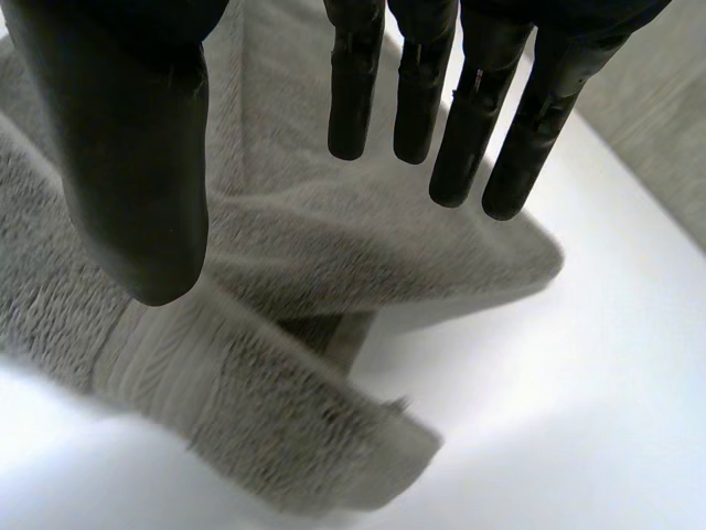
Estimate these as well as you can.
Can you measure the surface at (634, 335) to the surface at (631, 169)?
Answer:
About 312 mm.
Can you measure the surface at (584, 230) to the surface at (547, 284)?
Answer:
About 117 mm.
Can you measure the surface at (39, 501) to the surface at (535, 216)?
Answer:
About 451 mm.
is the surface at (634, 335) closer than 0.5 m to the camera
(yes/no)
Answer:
Yes.
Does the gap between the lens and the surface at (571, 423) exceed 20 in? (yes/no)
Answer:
No.
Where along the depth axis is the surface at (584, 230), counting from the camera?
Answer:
About 472 mm.
